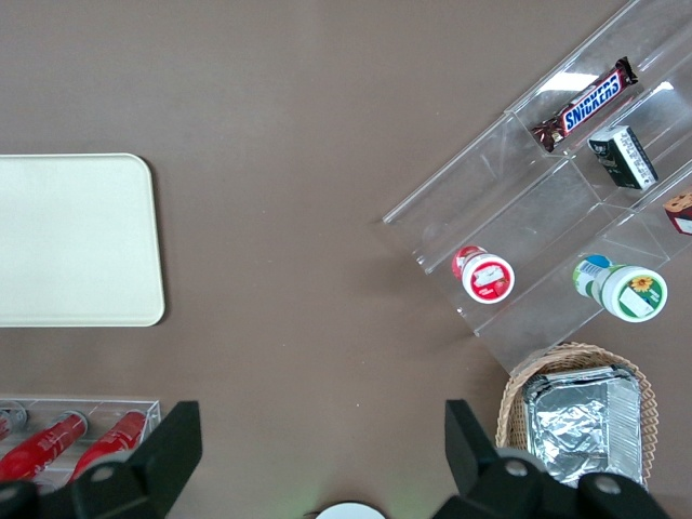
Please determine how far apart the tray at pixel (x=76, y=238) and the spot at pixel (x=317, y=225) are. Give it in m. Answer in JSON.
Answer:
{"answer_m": 0.36}
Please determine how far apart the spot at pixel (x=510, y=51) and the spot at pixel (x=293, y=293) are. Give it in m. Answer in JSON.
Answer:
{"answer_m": 0.45}
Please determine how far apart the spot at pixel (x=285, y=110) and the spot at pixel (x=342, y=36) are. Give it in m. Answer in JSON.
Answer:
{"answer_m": 0.12}
